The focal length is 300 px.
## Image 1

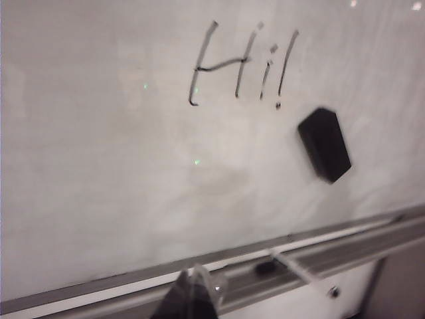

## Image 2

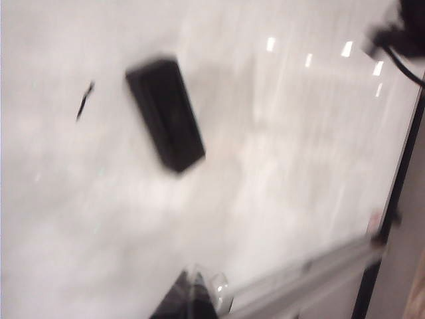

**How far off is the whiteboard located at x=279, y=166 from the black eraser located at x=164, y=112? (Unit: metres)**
Around 0.273 metres, point to point.

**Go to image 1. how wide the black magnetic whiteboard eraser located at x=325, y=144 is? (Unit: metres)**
I'd estimate 0.059 metres.

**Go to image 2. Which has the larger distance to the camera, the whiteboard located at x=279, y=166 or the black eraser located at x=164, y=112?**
The whiteboard, it's more distant.

